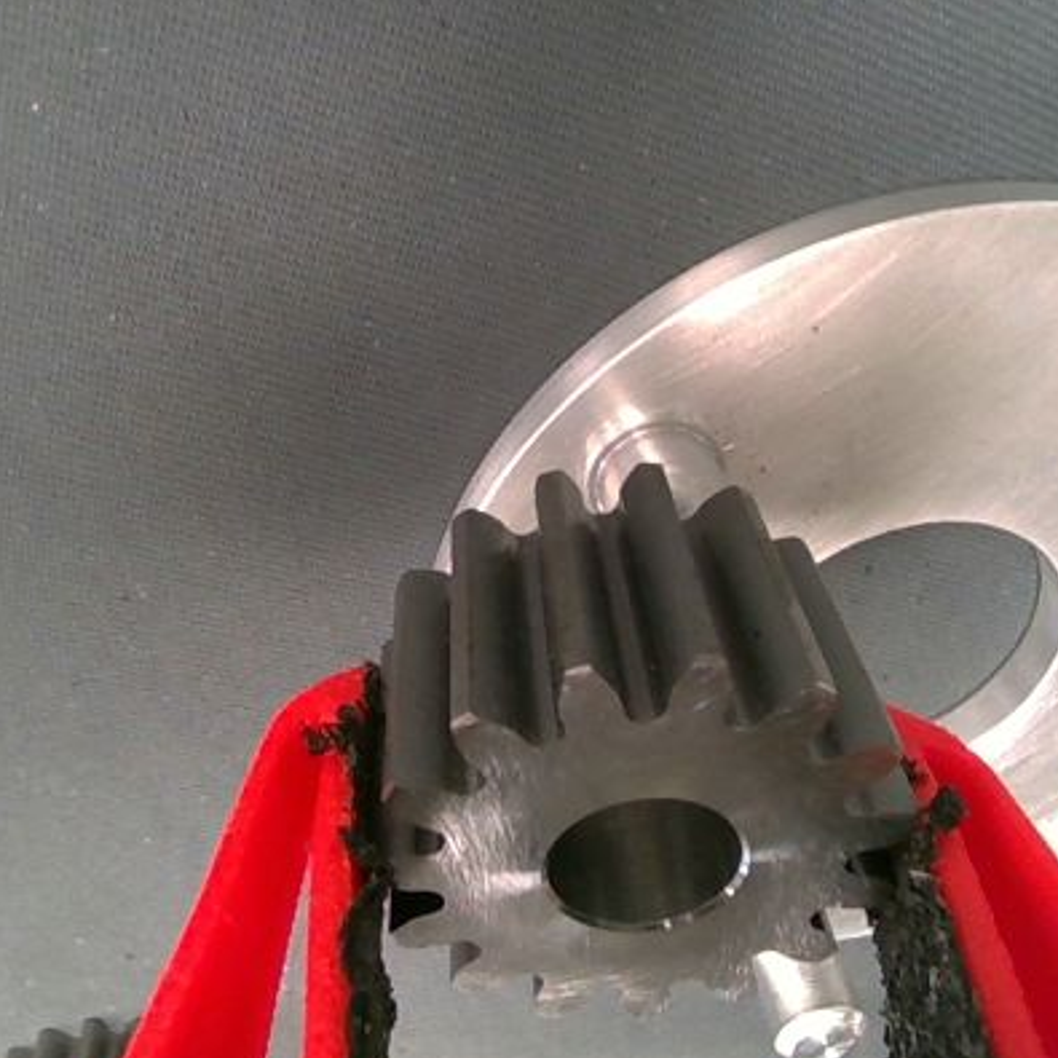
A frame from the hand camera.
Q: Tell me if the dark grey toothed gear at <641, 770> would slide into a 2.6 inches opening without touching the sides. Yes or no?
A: yes
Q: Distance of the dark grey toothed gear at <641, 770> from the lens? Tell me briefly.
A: 2.9 inches.
